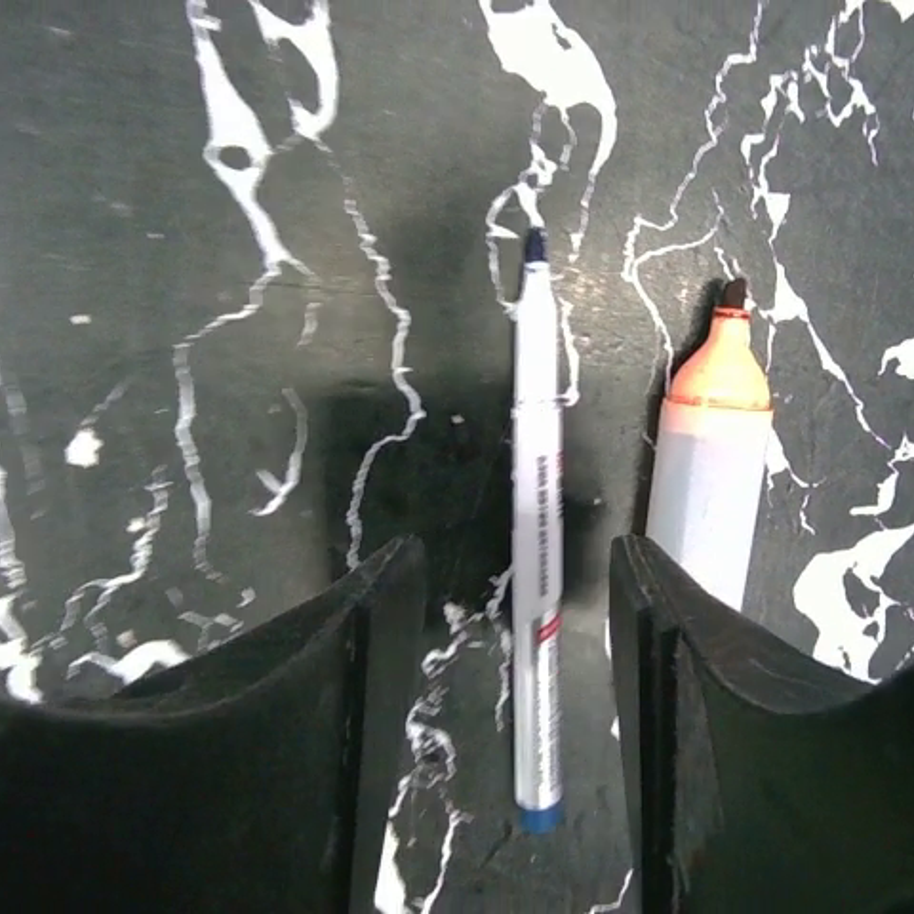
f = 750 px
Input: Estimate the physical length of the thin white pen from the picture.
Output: 13.2cm
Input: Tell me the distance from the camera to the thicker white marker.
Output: 15.6cm
